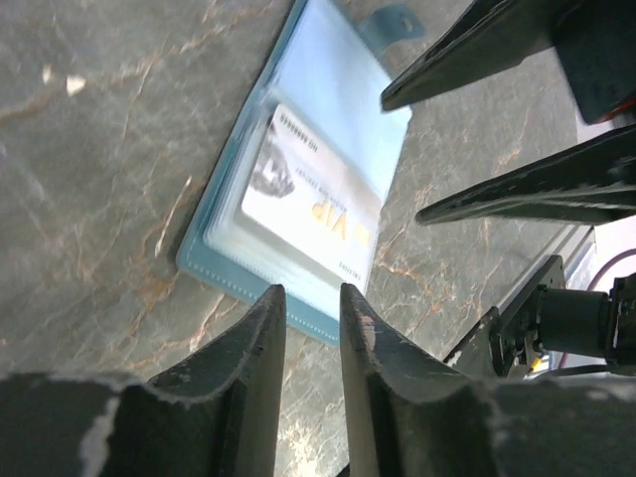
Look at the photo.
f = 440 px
what is distance of the spot at pixel x=256, y=376 to the camera

Roughly 8.2 centimetres.

So how far away from us is the spot at pixel x=209, y=325 in this picture?

Maybe 17.6 centimetres.

Relative to the camera, is the spot at pixel x=403, y=192 nearer than the spot at pixel x=54, y=179? True or false?

False

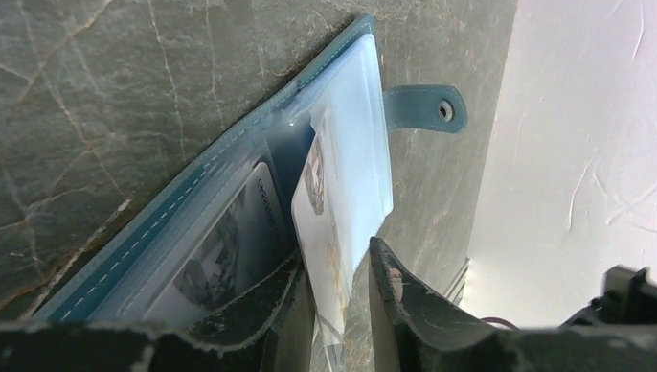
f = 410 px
what is distance of the spot at pixel x=116, y=284 to the camera

Roughly 8.4 centimetres.

So how far away from us is the spot at pixel x=123, y=172 in this picture?

Maybe 8.9 centimetres.

Relative to the camera, is the spot at pixel x=184, y=84 nearer than the spot at pixel x=625, y=184? True or false?

True

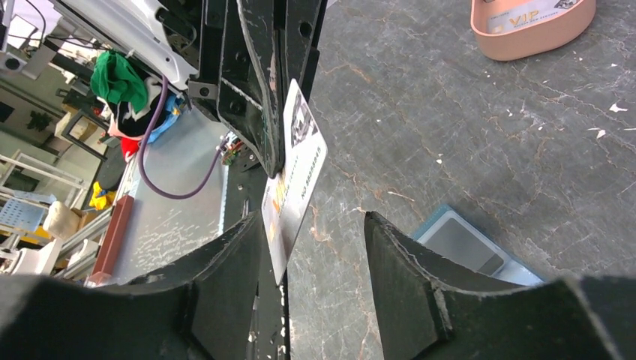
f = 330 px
what is distance of the spot at pixel x=277, y=316 to the camera

Roughly 36.6 centimetres.

So how far away from us is the spot at pixel x=288, y=154 in this picture?

Maybe 14.7 centimetres.

Relative to the camera, is the spot at pixel x=274, y=304 nearer than the spot at pixel x=493, y=253? True or false?

False

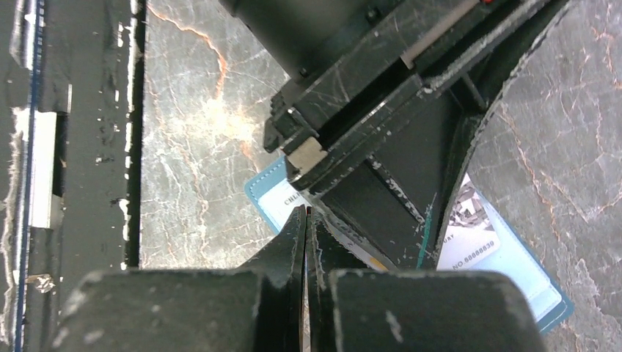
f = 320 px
what is distance of the spot at pixel x=199, y=246 to the camera

Roughly 18.1 centimetres.

So how far away from us is the spot at pixel x=492, y=232 in this picture?

Maybe 16.1 centimetres.

Relative to the camera, is the spot at pixel x=532, y=138 nearer than the spot at pixel x=344, y=167? True or false?

False

